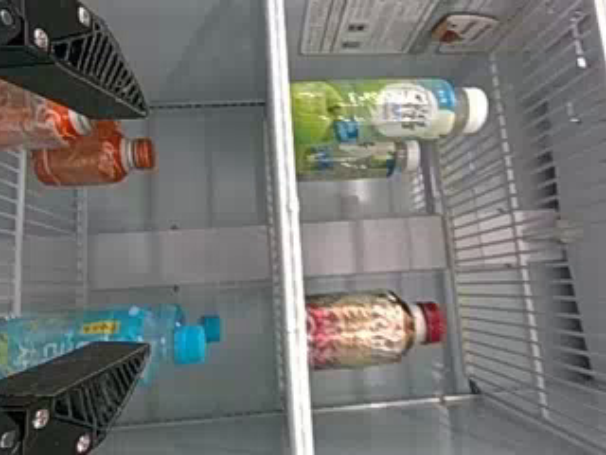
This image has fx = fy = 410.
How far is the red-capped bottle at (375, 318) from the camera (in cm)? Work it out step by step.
Physical size ~ 6.2 cm
Edge pixels: (373, 290), (379, 364)
Size in pixels = sqrt((379 - 373)**2 + (364 - 290)**2) = 74 px
Depth = focal length * physical size / size in pixels = 410 * 6.2 / 74 = 34.4 cm
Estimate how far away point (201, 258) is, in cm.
62.4
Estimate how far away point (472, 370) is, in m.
0.621
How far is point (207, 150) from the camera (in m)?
0.665
